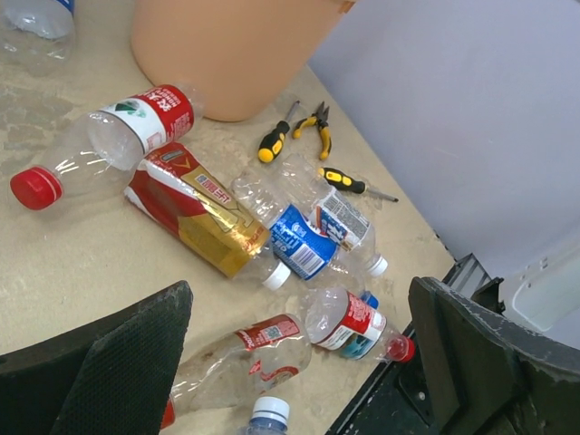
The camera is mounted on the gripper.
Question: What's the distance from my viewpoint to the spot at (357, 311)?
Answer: 41.8 centimetres

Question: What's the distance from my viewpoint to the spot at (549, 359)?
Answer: 6.9 centimetres

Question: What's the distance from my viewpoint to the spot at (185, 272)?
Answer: 40.6 centimetres

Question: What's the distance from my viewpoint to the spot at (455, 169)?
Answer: 72.6 centimetres

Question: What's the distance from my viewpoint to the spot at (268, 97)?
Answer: 55.7 centimetres

